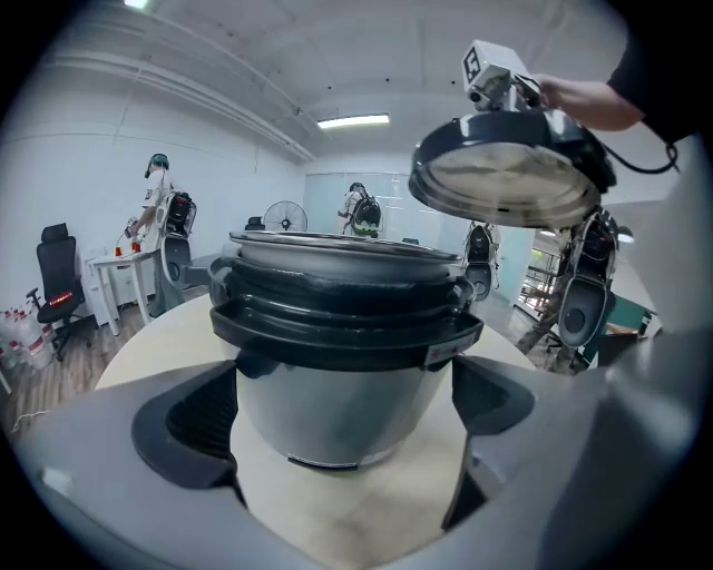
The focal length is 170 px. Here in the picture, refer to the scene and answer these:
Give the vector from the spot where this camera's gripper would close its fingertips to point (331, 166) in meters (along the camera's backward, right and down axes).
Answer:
(-3.617, -0.576, -3.009)

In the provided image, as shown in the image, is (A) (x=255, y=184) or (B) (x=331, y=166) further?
(B) (x=331, y=166)

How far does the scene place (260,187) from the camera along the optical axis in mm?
2996

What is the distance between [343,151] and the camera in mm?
3533

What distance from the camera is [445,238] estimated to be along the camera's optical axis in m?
3.404

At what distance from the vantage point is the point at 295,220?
2.972m

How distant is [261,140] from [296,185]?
147.0cm

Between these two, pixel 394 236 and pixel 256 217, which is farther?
pixel 394 236

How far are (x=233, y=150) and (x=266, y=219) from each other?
4.970ft

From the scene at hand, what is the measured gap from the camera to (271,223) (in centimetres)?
279.5

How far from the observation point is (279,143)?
2.754 metres

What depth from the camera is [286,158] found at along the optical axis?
340.7cm

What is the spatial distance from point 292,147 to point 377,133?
199.4 cm

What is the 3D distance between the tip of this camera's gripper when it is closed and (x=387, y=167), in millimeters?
4306

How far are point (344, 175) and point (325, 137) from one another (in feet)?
4.131

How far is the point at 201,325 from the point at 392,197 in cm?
400.4

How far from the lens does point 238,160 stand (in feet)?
7.733

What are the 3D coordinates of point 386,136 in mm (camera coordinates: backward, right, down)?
(-3141, 750, -3431)

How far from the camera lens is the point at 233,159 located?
2.248m

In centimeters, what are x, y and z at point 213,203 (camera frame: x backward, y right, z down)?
(-220.1, -239.6, -136.4)

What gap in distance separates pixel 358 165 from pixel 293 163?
66.01 inches

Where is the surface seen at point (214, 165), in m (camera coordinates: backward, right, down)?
(-1.967, -2.337, -1.978)

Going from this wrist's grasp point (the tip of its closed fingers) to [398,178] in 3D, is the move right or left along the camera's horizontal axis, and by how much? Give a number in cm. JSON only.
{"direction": "right", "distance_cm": 99.6}
